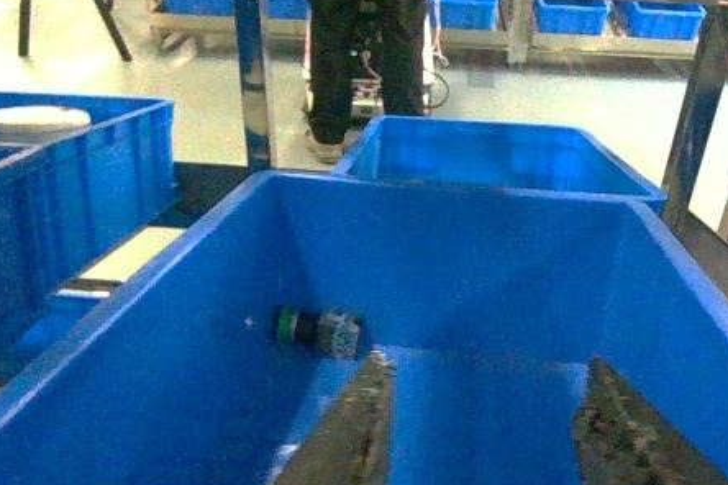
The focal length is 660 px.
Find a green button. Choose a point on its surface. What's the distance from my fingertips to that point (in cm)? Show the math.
Where the fingertips would meet: at (477, 372), depth: about 10.1 cm
Green button: at (317, 333), depth: about 62.5 cm
Ahead = object depth - fingertip depth = 62.5 - 10.1 = 52.4 cm
Right of the fingertips: about -10.6 cm
Down from the fingertips: about 8.1 cm
Straight-line distance = sqrt(ahead^2 + right^2 + down^2) = sqrt(52.4^2 + (-10.6)^2 + 8.1^2) = 54.1 cm
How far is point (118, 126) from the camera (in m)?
0.866
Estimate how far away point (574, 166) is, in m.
1.010
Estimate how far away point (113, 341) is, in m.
0.338
